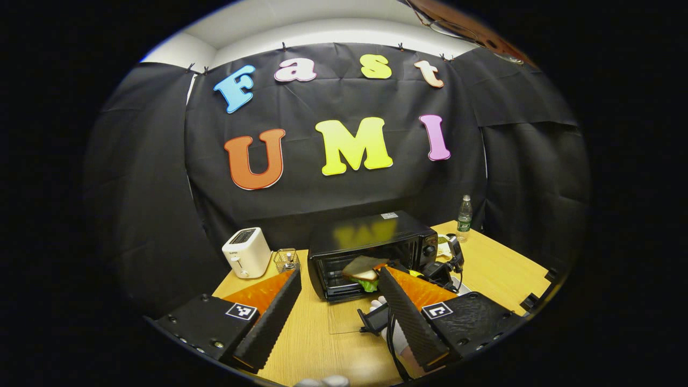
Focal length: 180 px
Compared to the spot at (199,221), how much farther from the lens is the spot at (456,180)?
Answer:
About 19.0 centimetres.
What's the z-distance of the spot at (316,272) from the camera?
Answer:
About 35.5 centimetres.
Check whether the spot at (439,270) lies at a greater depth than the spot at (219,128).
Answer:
No.
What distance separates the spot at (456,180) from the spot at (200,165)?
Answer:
About 132.2 centimetres.
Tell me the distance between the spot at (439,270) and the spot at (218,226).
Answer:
About 88.7 centimetres.
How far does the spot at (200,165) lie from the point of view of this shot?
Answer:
About 59.8 centimetres.
